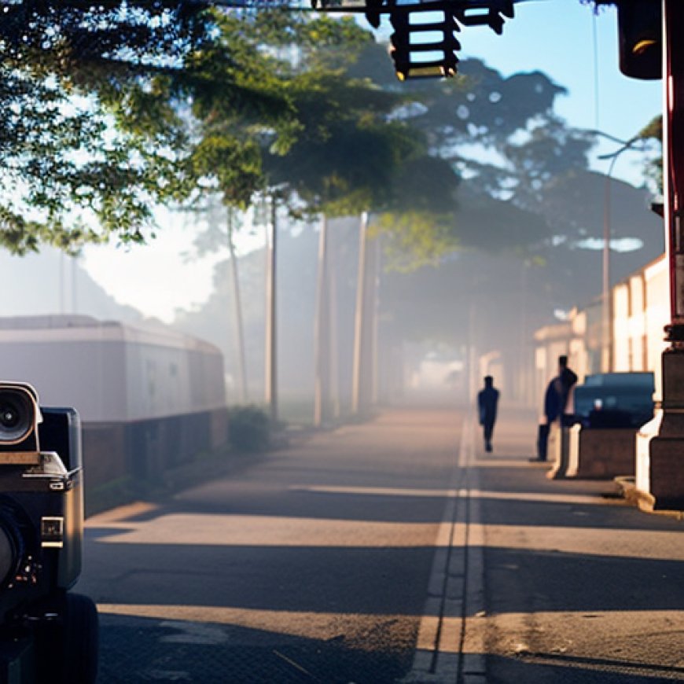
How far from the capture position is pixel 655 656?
7.70m

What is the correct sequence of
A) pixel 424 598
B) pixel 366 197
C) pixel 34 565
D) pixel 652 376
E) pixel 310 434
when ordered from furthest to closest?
pixel 310 434 → pixel 366 197 → pixel 652 376 → pixel 424 598 → pixel 34 565

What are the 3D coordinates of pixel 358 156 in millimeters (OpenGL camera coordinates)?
(376, 4119, -29188)

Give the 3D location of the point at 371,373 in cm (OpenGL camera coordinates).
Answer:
(163, -172, -7262)

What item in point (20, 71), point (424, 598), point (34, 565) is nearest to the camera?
point (34, 565)

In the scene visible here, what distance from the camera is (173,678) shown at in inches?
292

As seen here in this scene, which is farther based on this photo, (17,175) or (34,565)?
(17,175)

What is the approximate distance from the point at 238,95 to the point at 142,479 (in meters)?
7.23

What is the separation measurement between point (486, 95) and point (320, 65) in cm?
2071

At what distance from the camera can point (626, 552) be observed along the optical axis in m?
12.2

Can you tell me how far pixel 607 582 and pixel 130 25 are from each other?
9673mm

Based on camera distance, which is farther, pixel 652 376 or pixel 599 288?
pixel 599 288

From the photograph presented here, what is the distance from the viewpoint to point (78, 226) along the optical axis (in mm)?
19250

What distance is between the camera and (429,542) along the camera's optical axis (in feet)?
45.1

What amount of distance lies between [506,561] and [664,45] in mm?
7035

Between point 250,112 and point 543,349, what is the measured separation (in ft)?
194

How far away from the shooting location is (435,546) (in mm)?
13391

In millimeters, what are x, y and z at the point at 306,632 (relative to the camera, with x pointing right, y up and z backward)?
(-239, -1939, -8758)

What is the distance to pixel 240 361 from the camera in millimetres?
72812

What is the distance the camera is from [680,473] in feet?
49.5

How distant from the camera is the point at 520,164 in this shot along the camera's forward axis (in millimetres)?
77062

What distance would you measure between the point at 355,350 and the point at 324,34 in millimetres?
37531

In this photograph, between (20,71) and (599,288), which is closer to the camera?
(20,71)
